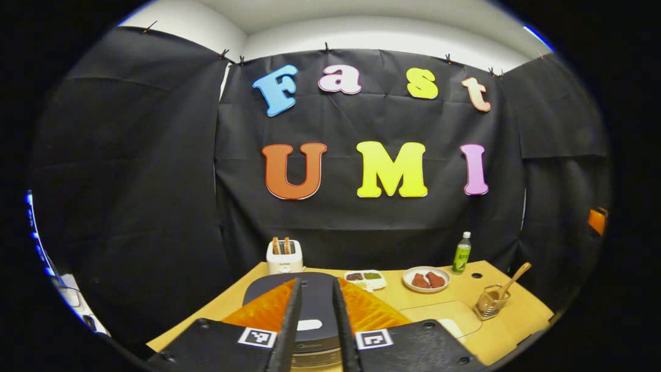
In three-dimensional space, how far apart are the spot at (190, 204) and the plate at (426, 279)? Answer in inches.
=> I get 40.6 inches.
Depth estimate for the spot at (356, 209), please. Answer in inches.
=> The depth is 33.0 inches.
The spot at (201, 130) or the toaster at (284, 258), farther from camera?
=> The spot at (201, 130) is farther.
